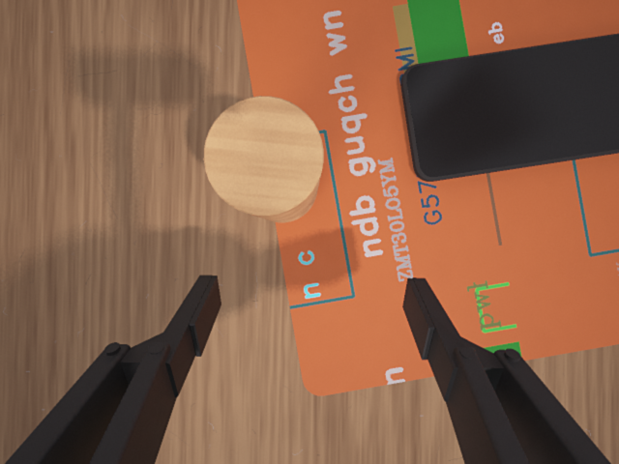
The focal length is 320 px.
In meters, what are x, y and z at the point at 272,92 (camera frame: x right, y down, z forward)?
(-0.025, -0.094, 0.217)

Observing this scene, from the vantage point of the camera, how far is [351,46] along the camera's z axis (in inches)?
8.54

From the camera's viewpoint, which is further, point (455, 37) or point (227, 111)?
point (455, 37)

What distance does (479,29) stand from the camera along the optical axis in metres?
0.22

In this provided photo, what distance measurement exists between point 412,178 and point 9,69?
0.28 meters

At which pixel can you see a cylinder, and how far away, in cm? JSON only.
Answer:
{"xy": [265, 159], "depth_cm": 12.8}

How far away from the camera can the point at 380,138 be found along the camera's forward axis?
21.7cm

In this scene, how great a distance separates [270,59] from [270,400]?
229mm

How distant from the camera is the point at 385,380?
216mm

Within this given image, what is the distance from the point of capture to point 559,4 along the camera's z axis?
21.7cm

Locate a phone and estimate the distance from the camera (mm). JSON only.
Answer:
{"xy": [513, 108], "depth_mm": 209}

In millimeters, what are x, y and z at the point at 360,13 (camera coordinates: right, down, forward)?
(34, -147, 217)

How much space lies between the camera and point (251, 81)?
21.7 cm

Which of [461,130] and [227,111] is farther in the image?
[461,130]

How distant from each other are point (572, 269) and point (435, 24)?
0.19 m

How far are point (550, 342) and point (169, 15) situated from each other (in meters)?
0.34

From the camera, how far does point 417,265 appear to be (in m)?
0.22

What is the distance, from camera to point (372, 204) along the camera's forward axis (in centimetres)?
21.6
